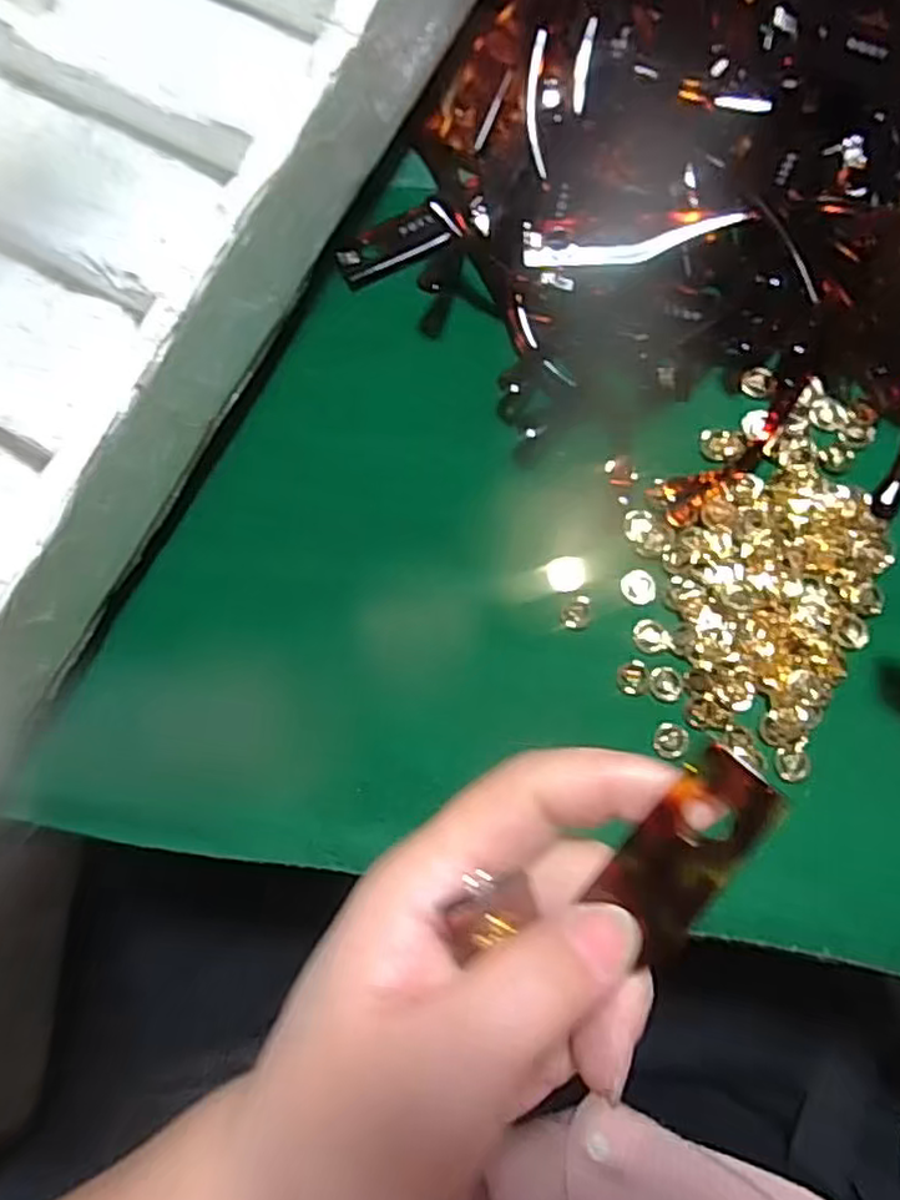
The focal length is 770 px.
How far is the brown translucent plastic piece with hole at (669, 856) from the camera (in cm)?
16.1
